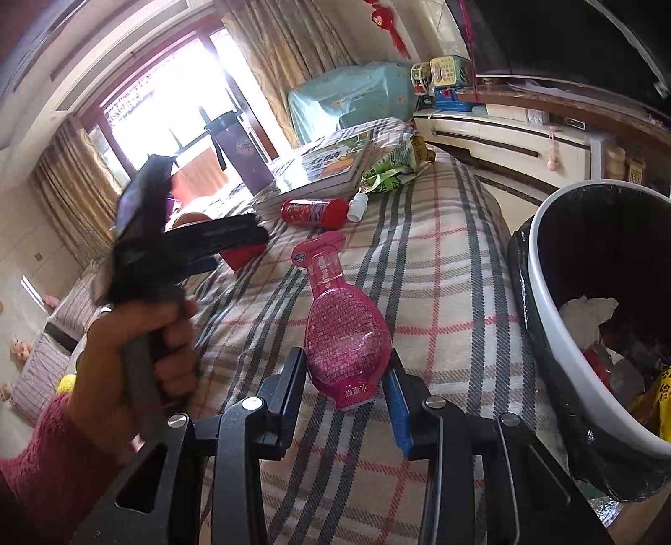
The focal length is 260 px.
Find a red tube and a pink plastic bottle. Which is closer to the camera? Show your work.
Red tube: at (315, 211), depth ≈ 24.8 cm
Pink plastic bottle: at (339, 327), depth ≈ 11.7 cm
Comparison: 11.7 < 24.8
Closer: pink plastic bottle
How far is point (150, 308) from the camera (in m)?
0.14
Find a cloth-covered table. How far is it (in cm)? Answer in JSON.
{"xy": [453, 268], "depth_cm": 14.9}
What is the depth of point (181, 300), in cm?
16.8
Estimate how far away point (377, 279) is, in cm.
17.3
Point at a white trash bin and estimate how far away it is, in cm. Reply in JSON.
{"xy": [557, 335], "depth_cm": 7.4}
